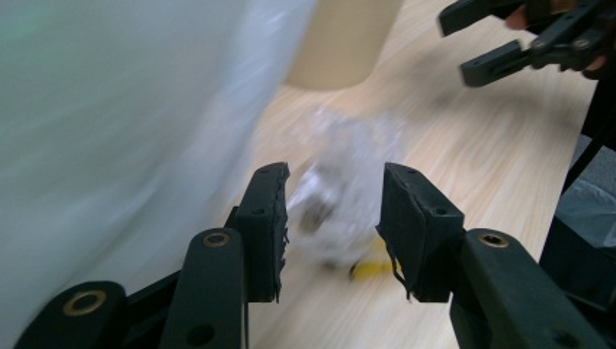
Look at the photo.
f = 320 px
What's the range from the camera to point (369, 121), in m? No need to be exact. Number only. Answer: 0.27
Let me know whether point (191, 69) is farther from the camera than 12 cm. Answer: yes
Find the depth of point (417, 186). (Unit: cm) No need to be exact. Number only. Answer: 9
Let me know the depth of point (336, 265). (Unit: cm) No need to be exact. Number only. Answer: 19
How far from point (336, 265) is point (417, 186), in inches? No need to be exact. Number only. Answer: 4
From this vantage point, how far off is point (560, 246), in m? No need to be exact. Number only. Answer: 0.33
